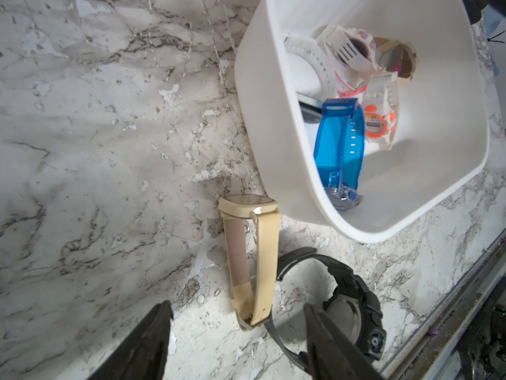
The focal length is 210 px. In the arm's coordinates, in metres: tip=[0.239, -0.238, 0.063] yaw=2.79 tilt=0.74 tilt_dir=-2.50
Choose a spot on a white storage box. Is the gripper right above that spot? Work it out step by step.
White storage box: at (436, 152)
Where the gripper would land: (201, 285)
Gap right in the image ≈ 0.246 m
Gap up in the image ≈ 0.110 m
Image right, in the arm's axes = (cos(yaw), sin(yaw)) = (cos(2.79), sin(2.79)) = (-0.939, 0.344)
Image up, in the arm's axes = (-sin(yaw), cos(yaw)) = (-0.344, -0.939)
Move = gap right × image right + gap up × image up = 0.246 × (-0.939, 0.344) + 0.110 × (-0.344, -0.939) = (-0.269, -0.019) m
Target = tip + move = (0.239, -0.238) + (-0.269, -0.019) = (-0.030, -0.257) m
Length of the move = √((-0.269)² + (-0.019)²) = 0.270 m
Lined up (within 0.02 m)? 0.270 ≥ 0.02, so no
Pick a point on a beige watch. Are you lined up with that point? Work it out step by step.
Beige watch: at (244, 206)
Where the gripper would land: (201, 285)
Gap right in the image ≈ 0.011 m
Gap up in the image ≈ 0.047 m
Image right, in the arm's axes = (cos(yaw), sin(yaw)) = (cos(2.79), sin(2.79)) = (-0.939, 0.344)
Image up, in the arm's axes = (-sin(yaw), cos(yaw)) = (-0.344, -0.939)
Move = gap right × image right + gap up × image up = 0.011 × (-0.939, 0.344) + 0.047 × (-0.344, -0.939) = (-0.026, -0.040) m
Target = tip + move = (0.239, -0.238) + (-0.026, -0.040) = (0.213, -0.278) m
Length of the move = √((-0.026)² + (-0.040)²) = 0.048 m
Lined up (within 0.02 m)? 0.048 ≥ 0.02, so no
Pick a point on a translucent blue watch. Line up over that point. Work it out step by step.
Translucent blue watch: at (341, 133)
Where the gripper would land: (201, 285)
Gap right in the image ≈ 0.084 m
Gap up in the image ≈ 0.096 m
Image right, in the arm's axes = (cos(yaw), sin(yaw)) = (cos(2.79), sin(2.79)) = (-0.939, 0.344)
Image up, in the arm's axes = (-sin(yaw), cos(yaw)) = (-0.344, -0.939)
Move = gap right × image right + gap up × image up = 0.084 × (-0.939, 0.344) + 0.096 × (-0.344, -0.939) = (-0.112, -0.061) m
Target = tip + move = (0.239, -0.238) + (-0.112, -0.061) = (0.127, -0.299) m
Length of the move = √((-0.112)² + (-0.061)²) = 0.128 m
Lined up to begin with (within 0.02 m)? 0.128 ≥ 0.02, so no
